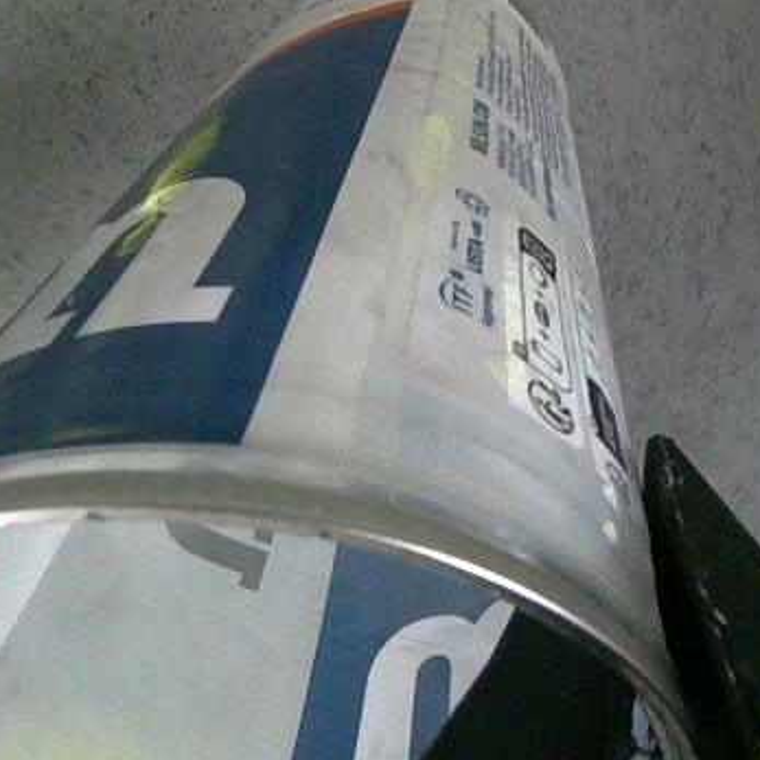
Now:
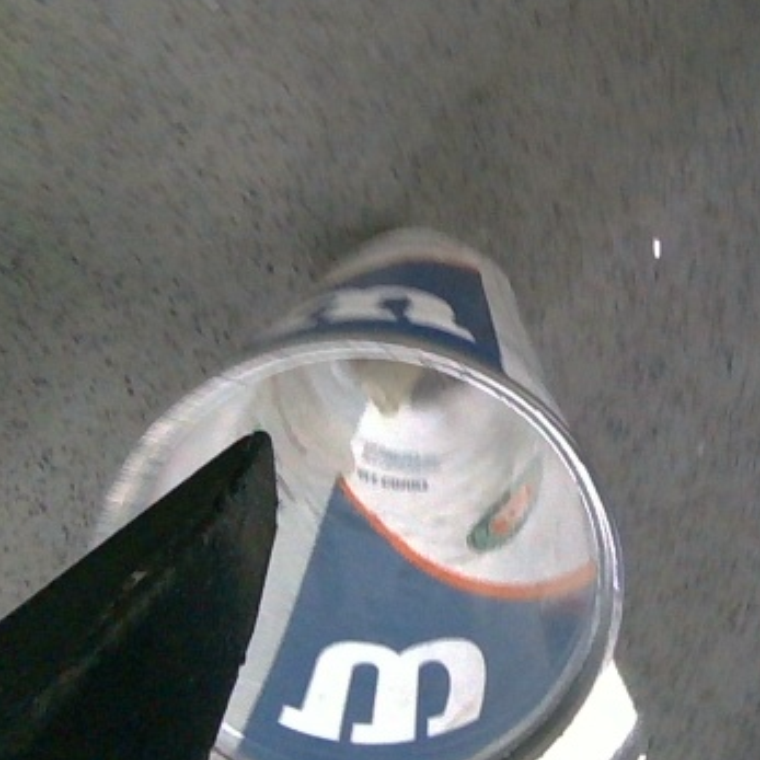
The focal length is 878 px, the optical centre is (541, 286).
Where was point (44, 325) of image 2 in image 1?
[101, 143]
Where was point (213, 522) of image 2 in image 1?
on the gripper
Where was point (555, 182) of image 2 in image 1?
[571, 99]
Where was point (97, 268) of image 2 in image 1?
[158, 101]
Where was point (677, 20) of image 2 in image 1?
out of view
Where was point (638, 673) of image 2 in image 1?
hidden
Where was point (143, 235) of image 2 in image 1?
[204, 80]
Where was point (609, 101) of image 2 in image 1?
[630, 38]
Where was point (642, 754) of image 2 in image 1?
hidden
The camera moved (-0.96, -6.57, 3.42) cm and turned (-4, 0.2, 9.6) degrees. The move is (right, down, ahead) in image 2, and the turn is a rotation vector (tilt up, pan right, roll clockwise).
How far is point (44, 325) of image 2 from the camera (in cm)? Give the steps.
In image 1: (101, 143)
Lens distortion: small
Corrected for the turn = (101, 143) rotated by (4, -0.2, -9.6) degrees = (69, 156)
Shift in y = 156 − 325 = -169 px
Pixels from centre = 156 − 286 = -130 px
Depth = (focal length × move down − pixels from centre × move ahead) ÷ shift = (878 × (-6.57) − (-130) × 3.42) ÷ (-169) = (-5768.46 − (-444.6)) ÷ (-169) = -5323.86 ÷ (-169) = 31.5 cm
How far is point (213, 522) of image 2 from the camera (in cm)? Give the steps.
In image 1: it moves with the camera, so can't triangulate
Depth ≈ 8.3 cm
